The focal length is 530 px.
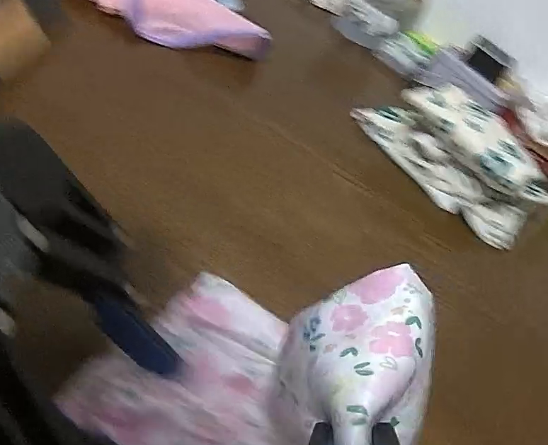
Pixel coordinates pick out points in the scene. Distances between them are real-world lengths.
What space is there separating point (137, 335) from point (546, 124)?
519 mm

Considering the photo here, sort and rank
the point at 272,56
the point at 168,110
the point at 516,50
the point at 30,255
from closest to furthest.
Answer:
the point at 30,255
the point at 168,110
the point at 272,56
the point at 516,50

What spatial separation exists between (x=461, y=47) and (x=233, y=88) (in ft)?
1.140

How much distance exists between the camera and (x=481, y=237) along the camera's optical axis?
446 millimetres

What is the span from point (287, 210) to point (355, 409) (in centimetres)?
24.4

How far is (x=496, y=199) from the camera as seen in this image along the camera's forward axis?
1.588 feet

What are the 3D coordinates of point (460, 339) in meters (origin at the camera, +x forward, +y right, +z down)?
(0.348, 0.131, 0.081)

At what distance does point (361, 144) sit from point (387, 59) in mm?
224

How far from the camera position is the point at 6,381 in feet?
0.465

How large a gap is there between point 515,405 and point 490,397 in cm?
2.4

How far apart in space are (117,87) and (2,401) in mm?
306

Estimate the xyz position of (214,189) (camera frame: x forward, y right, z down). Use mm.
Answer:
(357, -40, -23)

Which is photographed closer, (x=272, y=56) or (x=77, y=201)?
(x=77, y=201)

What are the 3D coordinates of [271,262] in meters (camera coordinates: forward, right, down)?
(0.330, -0.002, 0.025)

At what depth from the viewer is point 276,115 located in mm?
451

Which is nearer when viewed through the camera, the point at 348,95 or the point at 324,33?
the point at 348,95

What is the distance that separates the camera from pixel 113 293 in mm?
208

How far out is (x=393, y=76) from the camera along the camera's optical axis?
61.8 cm

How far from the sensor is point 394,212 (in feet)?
1.374

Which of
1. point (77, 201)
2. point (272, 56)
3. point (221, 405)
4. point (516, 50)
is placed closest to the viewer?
point (77, 201)

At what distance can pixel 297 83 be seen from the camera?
50.4 cm

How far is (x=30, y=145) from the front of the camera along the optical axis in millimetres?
190

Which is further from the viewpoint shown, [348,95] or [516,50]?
[516,50]
